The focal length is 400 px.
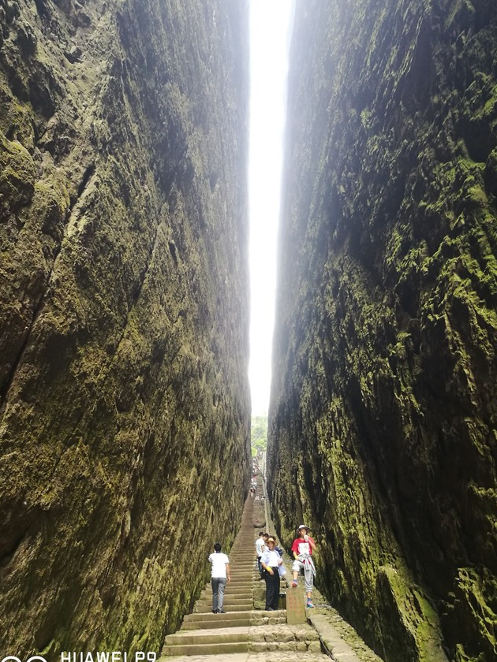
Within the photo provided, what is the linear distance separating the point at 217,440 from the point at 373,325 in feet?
26.7

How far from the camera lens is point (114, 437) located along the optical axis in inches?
209

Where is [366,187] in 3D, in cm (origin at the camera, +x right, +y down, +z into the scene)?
(283, -346, 968)

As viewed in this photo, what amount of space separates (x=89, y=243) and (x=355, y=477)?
24.2 ft

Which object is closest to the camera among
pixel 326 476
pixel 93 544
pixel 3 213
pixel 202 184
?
pixel 3 213

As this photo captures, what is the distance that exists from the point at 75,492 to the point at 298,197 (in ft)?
67.7

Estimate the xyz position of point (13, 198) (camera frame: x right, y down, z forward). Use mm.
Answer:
(-2344, -1313, 3934)

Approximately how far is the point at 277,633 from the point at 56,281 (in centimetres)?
674

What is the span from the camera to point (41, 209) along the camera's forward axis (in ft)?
14.1

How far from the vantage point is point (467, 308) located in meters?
5.61

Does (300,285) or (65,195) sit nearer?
(65,195)

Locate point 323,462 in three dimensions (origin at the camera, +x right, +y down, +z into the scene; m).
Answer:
(2.17, 3.84, 11.55)

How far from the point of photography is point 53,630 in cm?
385

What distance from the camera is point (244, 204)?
32.3 metres

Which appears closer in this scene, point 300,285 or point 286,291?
point 300,285

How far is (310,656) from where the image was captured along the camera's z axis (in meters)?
6.11

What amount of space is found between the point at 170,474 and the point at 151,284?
3.70 m

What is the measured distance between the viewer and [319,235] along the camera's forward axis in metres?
15.0

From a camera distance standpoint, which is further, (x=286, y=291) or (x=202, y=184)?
(x=286, y=291)

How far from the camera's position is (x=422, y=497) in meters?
6.32

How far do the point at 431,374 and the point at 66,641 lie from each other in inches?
230

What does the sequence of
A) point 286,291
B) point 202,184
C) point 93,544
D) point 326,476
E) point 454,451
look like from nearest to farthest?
point 93,544
point 454,451
point 326,476
point 202,184
point 286,291

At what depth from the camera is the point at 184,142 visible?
10831mm
